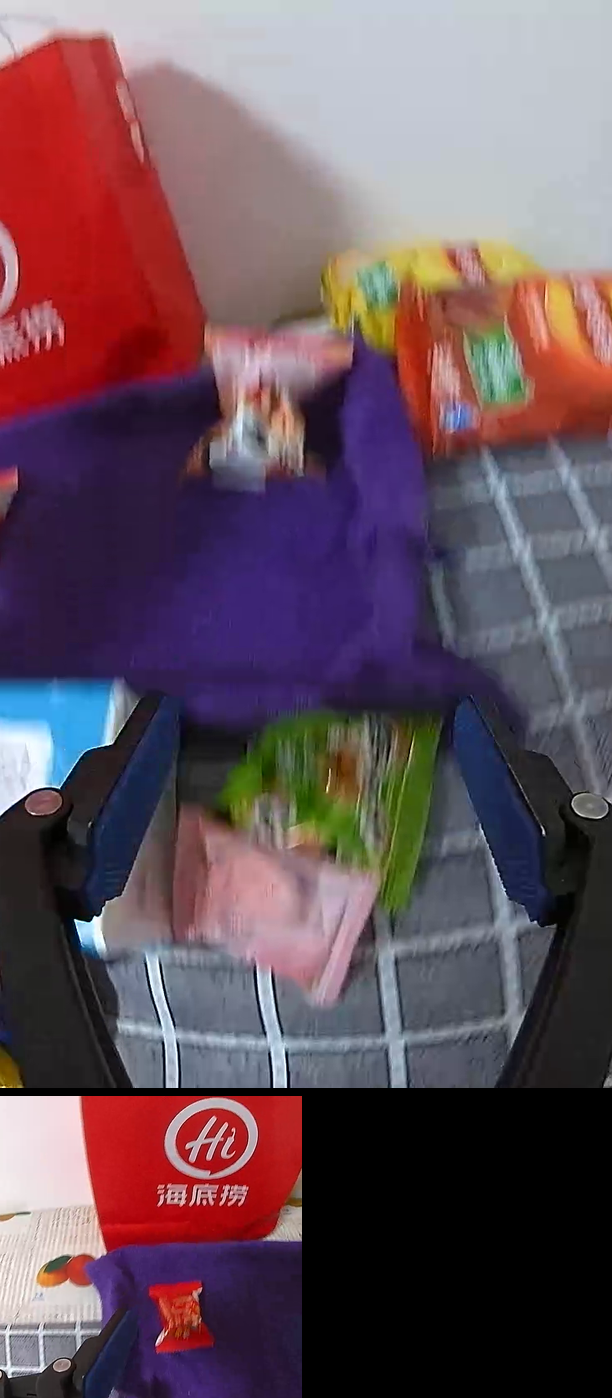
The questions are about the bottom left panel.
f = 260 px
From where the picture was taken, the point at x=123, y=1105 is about 184 mm away.
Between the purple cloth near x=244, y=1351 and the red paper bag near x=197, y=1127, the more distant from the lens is the purple cloth.
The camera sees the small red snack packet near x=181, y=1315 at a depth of 244 mm.
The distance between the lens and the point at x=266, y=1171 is 238 mm.
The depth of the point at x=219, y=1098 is 179 mm.
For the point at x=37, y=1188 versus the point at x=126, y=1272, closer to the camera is the point at x=126, y=1272.
